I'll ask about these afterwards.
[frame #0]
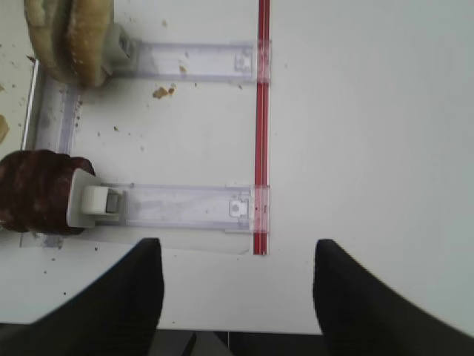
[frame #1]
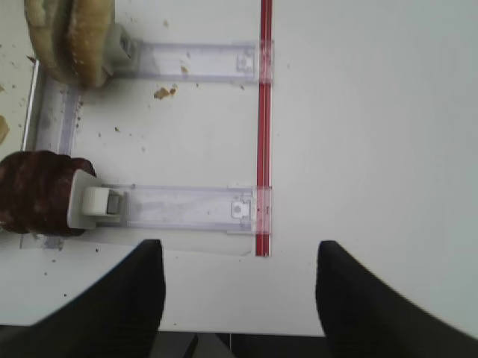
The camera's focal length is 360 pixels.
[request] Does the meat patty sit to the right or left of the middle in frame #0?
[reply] Left
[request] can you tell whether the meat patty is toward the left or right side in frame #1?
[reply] Left
